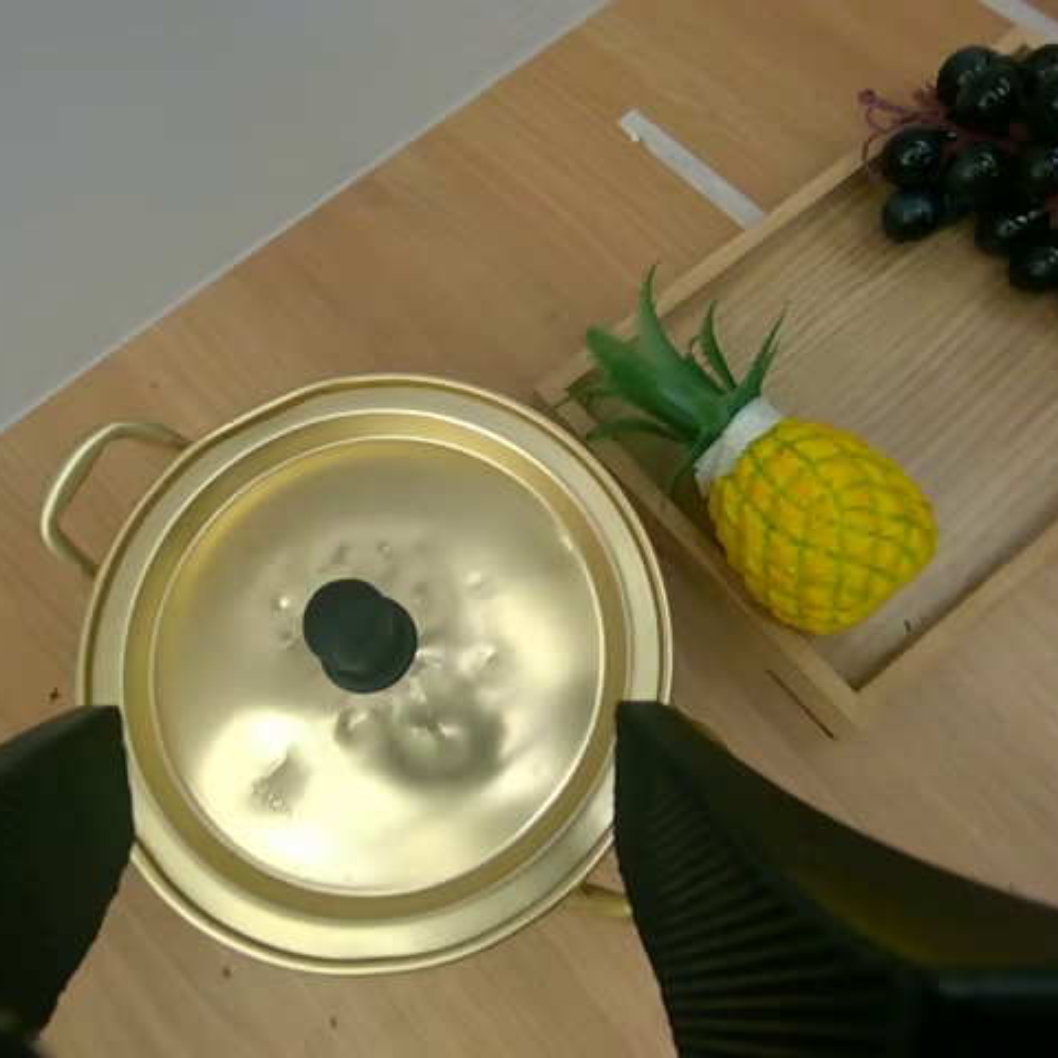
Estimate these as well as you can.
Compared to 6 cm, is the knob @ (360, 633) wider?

No

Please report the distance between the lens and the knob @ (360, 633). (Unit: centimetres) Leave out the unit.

21.8

